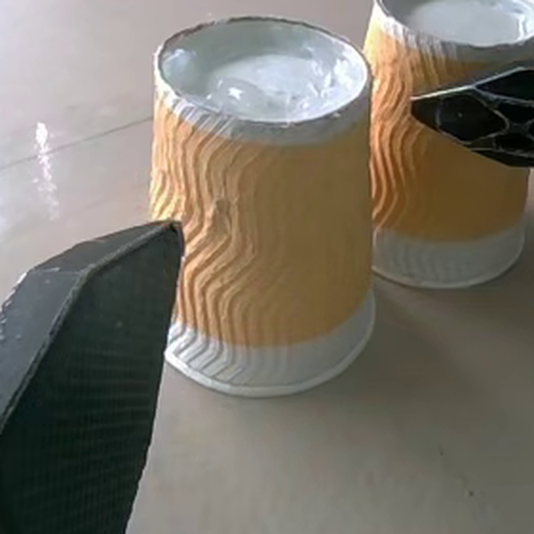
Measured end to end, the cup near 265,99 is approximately 10.5 centimeters.
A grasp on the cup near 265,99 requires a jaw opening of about 5.7 centimeters.
